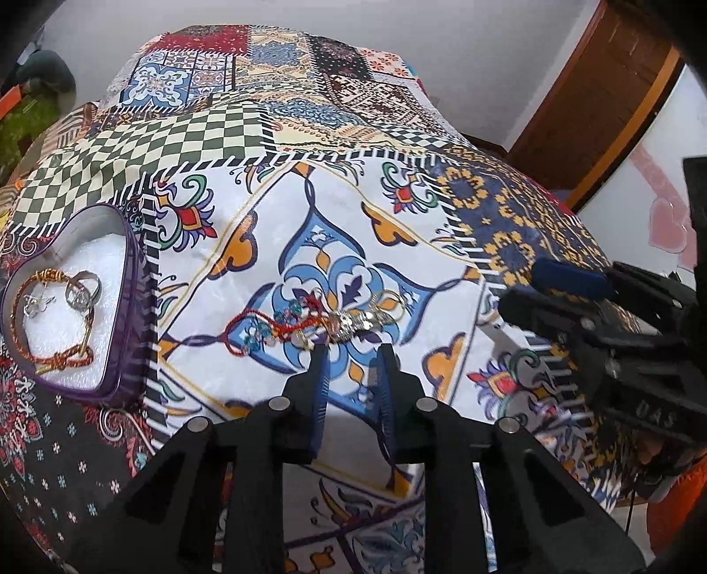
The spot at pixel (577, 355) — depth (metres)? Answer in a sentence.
In this image, the depth of the spot at pixel (577, 355) is roughly 0.079m.
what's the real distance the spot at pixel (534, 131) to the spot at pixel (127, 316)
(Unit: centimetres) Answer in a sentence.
Taking depth into account, the spot at pixel (534, 131) and the spot at pixel (127, 316) are 230.8cm apart.
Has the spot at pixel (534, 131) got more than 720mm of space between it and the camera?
yes
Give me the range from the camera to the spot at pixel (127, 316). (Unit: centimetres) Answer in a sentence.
In this image, the depth of the spot at pixel (127, 316) is roughly 8.3cm.
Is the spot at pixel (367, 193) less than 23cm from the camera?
yes
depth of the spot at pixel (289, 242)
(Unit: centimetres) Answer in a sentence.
Looking through the camera, the spot at pixel (289, 242) is about 14.0cm away.
